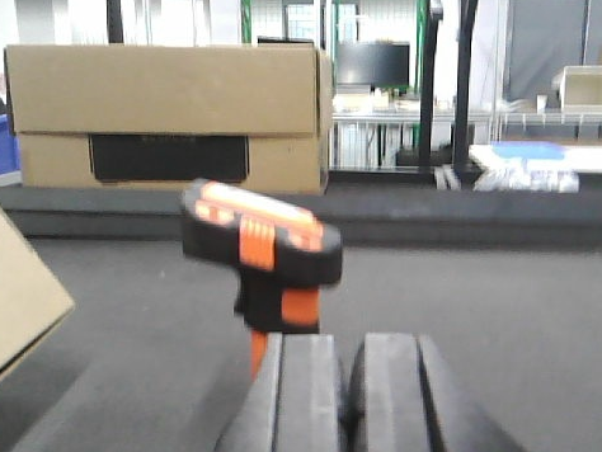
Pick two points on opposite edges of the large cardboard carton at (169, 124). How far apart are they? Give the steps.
True size ~ 21.6 cm
Endpoints: (169, 47), (169, 187)
Apparent size = 187 - 47 = 140 px
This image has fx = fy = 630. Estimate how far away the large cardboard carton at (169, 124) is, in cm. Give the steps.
Depth = focal length * true size / apparent size = 630 * 21.6 / 140 = 97.2 cm
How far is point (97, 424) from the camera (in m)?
0.471
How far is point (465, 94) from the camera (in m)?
2.029
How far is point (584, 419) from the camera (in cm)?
48.2
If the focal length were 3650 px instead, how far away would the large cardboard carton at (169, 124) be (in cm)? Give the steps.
Depth = focal length * true size / apparent size = 3650 * 21.6 / 140 = 563.1 cm
